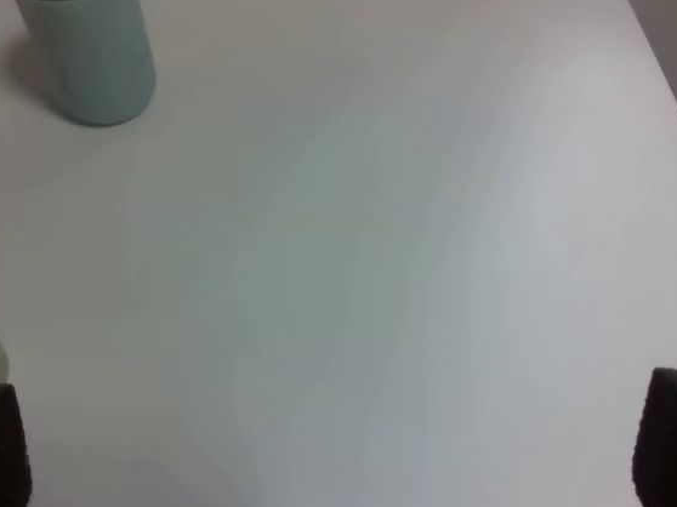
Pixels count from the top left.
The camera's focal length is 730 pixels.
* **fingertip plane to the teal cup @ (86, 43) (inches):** 13
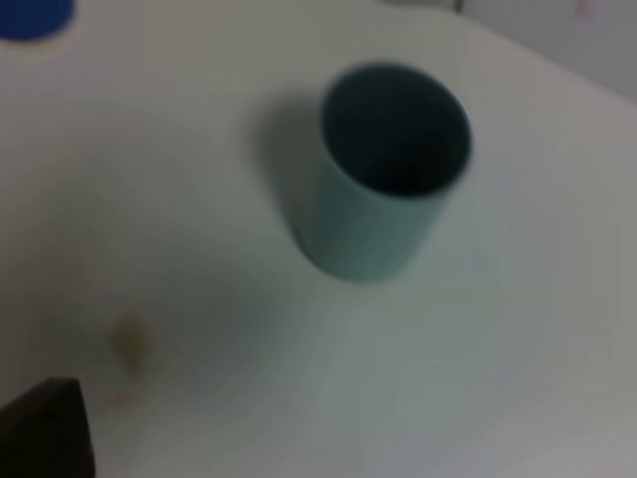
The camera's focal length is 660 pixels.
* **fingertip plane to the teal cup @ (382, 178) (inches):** 9
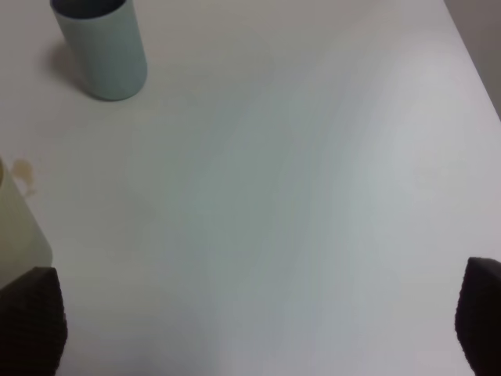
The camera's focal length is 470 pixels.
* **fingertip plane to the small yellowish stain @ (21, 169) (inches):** 12
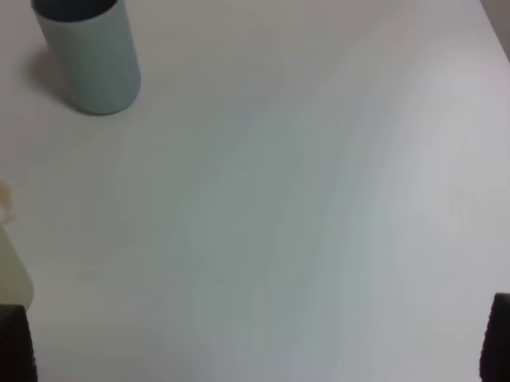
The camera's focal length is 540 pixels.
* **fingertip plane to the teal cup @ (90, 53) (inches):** 13
